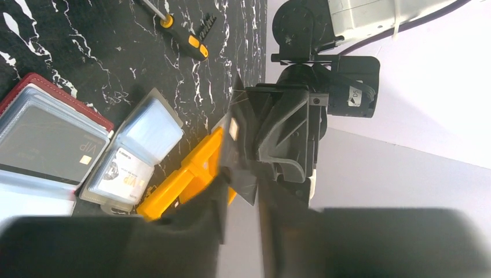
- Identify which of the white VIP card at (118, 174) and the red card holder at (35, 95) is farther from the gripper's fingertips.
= white VIP card
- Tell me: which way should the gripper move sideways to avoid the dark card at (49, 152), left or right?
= right
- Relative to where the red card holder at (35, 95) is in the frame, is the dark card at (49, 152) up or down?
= down
